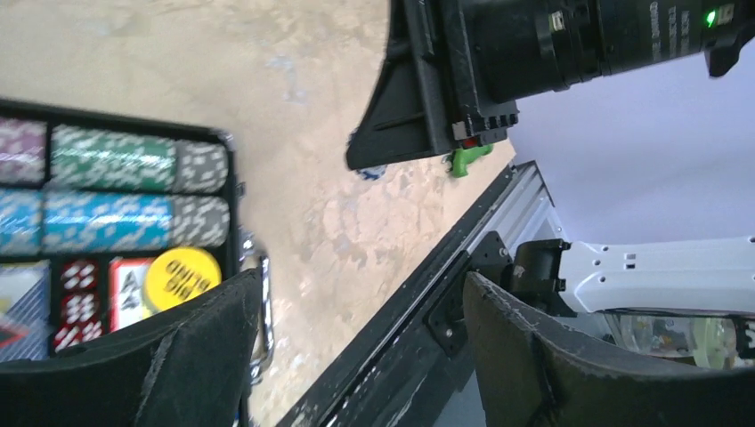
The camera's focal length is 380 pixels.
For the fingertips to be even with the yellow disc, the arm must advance 7 cm.
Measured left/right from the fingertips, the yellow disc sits 14 cm to the left.
